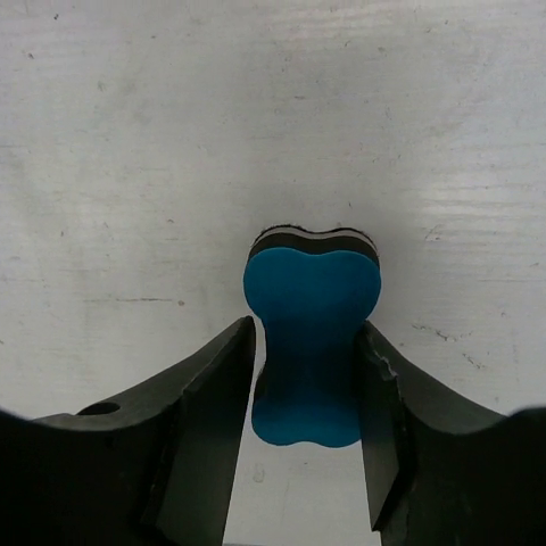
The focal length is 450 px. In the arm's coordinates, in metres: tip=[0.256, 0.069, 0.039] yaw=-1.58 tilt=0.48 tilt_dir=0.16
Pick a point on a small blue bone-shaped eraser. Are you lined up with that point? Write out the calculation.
Small blue bone-shaped eraser: pixel (311, 283)
Where the gripper would land: (303, 329)
Error right in the image: about 0.006 m
Error up in the image: about 0.026 m
Image right, in the arm's axes = (cos(yaw), sin(yaw)) = (cos(-1.58), sin(-1.58)) = (-0.009, -1.000)
Image up, in the arm's axes = (-sin(yaw), cos(yaw)) = (1.000, -0.009)
Move = error right * image right + error up * image up = 0.006 * (-0.009, -1.000) + 0.026 * (1.000, -0.009) = (0.026, -0.006) m
Target = tip + move = (0.256, 0.069) + (0.026, -0.006) = (0.282, 0.063) m
Distance to move = sqrt(0.026^2 + (-0.006)^2) = 0.027 m
Lined up (within 0.02 m)? 0.027 >= 0.02, so no
